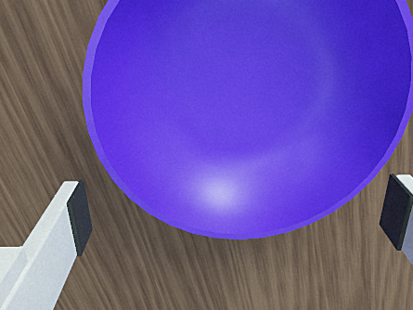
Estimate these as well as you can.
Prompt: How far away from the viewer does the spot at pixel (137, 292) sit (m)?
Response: About 0.241 m.

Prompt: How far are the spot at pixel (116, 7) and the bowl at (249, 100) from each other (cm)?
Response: About 7.6 cm.

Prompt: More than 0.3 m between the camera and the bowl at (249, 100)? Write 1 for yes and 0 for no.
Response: 0

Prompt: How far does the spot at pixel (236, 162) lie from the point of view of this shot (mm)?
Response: About 196 mm.

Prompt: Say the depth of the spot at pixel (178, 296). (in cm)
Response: About 24.5 cm.

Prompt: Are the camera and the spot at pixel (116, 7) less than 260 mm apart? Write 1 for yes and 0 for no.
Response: 1

